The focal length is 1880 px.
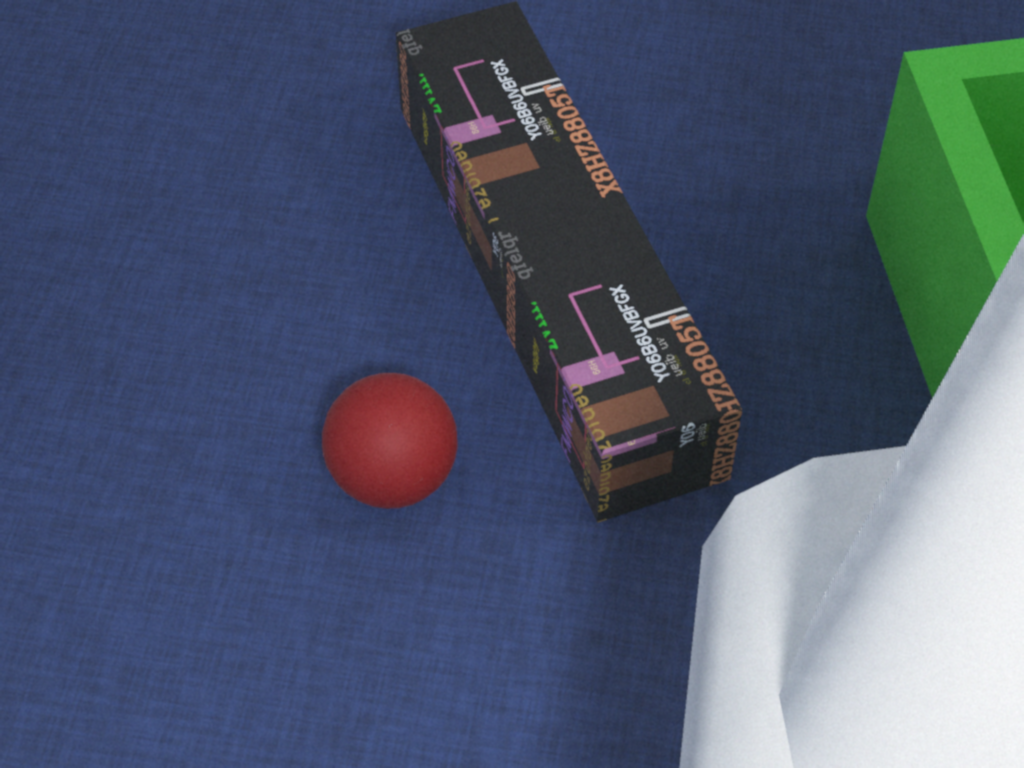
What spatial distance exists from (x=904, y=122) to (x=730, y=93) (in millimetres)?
99

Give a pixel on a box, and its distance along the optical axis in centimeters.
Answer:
(566, 264), 56.8 centimeters

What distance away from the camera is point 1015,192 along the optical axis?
611mm

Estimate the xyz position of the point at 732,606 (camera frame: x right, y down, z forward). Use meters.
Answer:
(0.039, 0.040, 0.334)

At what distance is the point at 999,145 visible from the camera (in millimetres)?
590

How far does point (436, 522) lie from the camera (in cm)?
55.9

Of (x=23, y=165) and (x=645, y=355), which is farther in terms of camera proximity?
(x=23, y=165)

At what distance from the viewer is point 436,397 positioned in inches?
21.50

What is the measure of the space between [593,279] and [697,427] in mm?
60

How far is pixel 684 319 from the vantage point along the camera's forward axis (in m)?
0.556

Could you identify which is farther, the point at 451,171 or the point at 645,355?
the point at 451,171

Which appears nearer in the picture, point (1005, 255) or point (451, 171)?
point (1005, 255)

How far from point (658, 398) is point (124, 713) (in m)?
0.174

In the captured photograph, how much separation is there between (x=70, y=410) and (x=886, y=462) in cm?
32.5

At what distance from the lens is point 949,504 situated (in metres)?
0.237

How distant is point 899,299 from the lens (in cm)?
60.6

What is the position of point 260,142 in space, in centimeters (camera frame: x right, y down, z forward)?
(-8.7, -8.3, 65.0)

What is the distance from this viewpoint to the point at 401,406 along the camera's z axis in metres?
0.536
